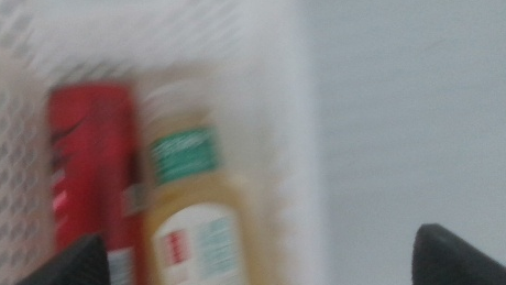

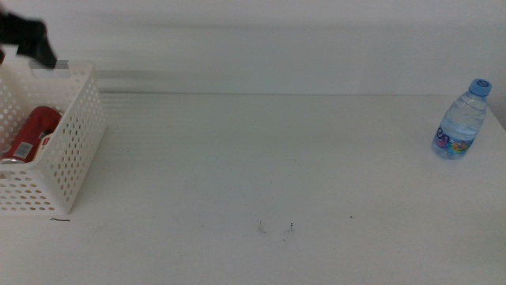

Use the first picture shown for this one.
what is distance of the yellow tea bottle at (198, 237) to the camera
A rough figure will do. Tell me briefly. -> Maybe 26 cm.
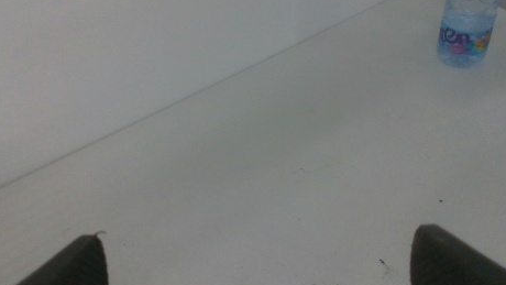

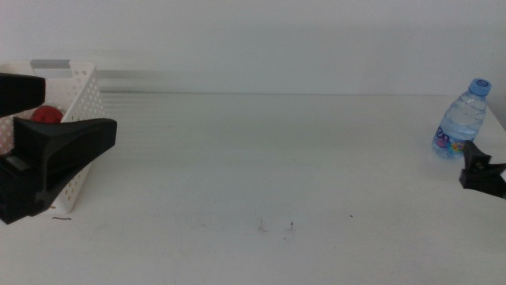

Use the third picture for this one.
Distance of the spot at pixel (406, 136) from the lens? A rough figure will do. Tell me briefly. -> Estimated at 59 cm.
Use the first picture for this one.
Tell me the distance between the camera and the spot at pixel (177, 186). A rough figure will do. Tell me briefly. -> The spot at pixel (177, 186) sits about 27 cm away.
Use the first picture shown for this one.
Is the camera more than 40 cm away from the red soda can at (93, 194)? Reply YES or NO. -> NO.
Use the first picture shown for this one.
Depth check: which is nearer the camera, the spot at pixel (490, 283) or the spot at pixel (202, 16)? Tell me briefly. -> Closer: the spot at pixel (490, 283)
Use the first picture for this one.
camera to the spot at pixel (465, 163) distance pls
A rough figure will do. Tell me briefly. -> 35 cm, roughly.
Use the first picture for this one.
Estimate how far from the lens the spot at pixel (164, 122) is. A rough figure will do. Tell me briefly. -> The camera is 29 cm from the spot at pixel (164, 122).
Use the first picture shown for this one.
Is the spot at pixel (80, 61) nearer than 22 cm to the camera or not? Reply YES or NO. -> NO.
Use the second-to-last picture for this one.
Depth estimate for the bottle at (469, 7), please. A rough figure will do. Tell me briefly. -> The camera is 63 cm from the bottle at (469, 7).
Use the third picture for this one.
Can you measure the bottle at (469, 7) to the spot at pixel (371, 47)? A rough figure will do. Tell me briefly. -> Close to 14 cm.
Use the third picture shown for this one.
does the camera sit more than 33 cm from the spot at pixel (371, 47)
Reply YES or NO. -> YES.
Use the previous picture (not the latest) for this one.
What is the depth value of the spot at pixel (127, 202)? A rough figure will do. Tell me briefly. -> 57 cm from the camera.
